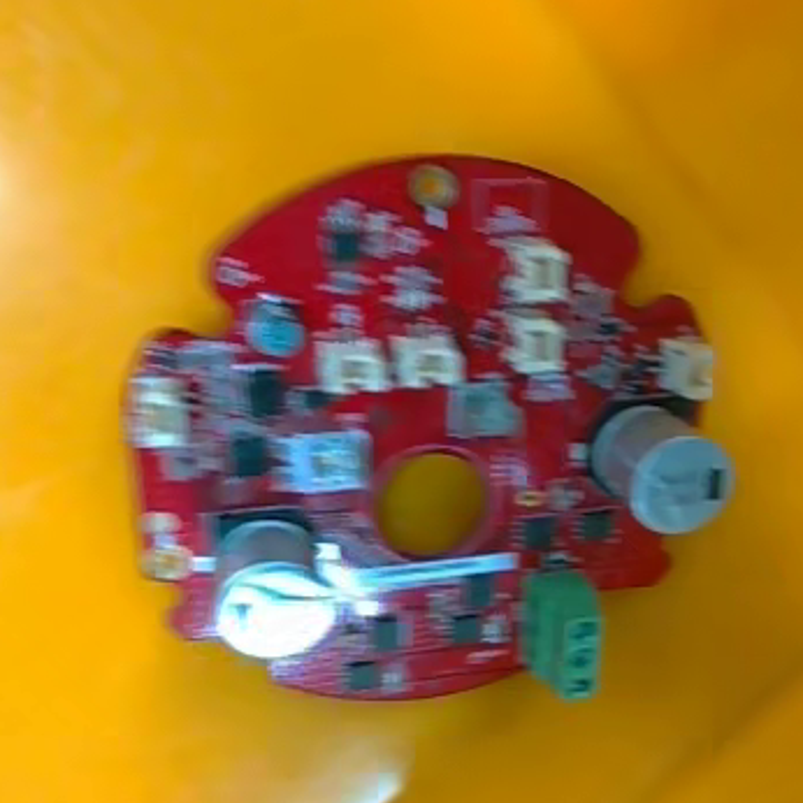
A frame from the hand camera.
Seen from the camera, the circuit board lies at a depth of 0.14m.
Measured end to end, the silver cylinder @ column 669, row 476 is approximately 0.02m.
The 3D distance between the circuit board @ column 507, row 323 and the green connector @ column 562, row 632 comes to 0.05m.
